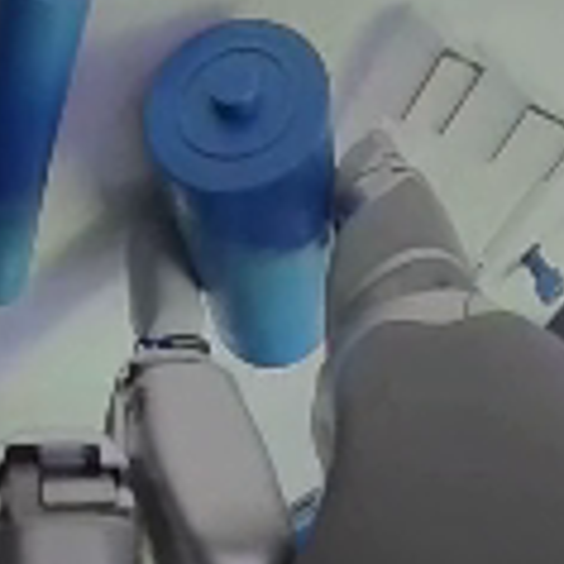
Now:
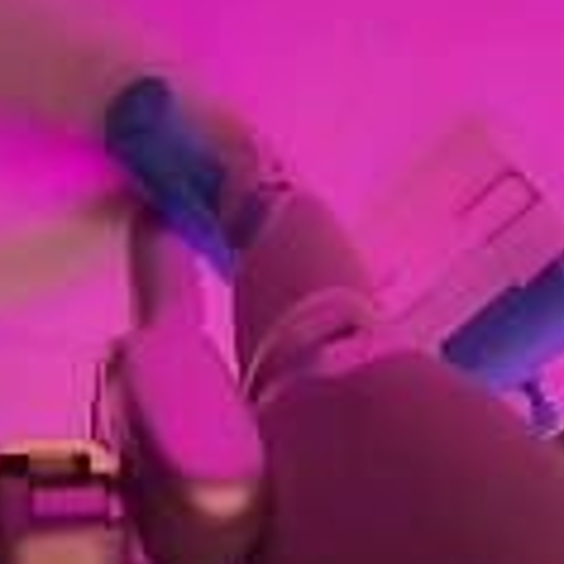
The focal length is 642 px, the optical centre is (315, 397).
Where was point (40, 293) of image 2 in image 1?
[8, 342]
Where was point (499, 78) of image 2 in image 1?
out of view
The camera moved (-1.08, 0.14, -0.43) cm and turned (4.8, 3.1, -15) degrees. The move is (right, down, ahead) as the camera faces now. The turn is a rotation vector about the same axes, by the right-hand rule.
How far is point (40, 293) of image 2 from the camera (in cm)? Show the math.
In image 1: (8, 342)
Lens distortion: too large to triangulate
Estimated depth ≈ 13.8 cm
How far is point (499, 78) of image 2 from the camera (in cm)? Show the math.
In image 1: out of view, so can't triangulate
Estimated depth ≈ 13.7 cm
